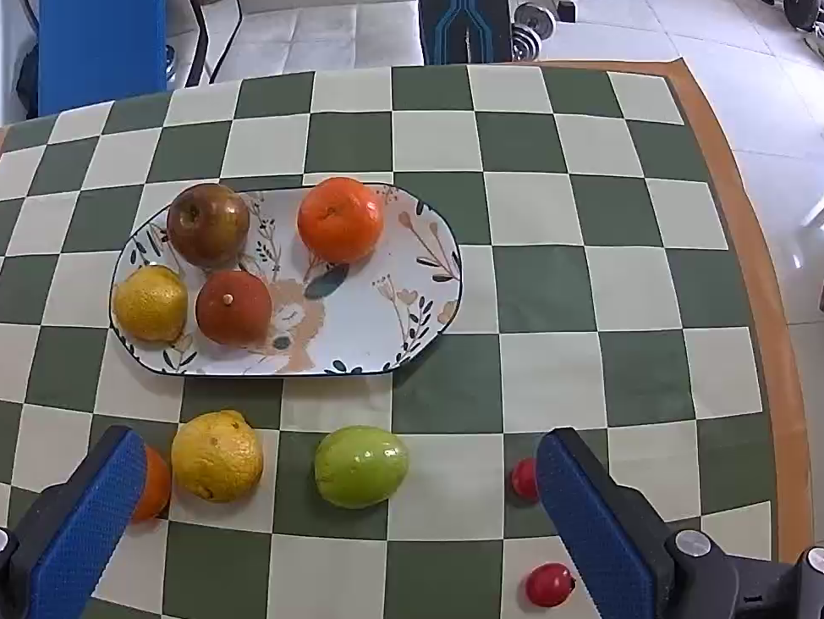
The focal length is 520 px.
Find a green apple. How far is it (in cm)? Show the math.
Location: (360, 466)
Edges: (314, 467), (409, 467)
Apparent size = 409 - 314 = 95 px
Actual size ≈ 5.7 cm
Distance = focal length × actual size / apparent size = 520 × 5.7 / 95 = 31.2 cm
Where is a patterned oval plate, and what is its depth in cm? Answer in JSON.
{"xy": [392, 306], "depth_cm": 37.7}
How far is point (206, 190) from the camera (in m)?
0.373
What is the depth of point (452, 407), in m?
0.348
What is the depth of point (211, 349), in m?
0.377
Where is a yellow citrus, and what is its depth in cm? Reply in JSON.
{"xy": [216, 456], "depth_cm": 29.5}
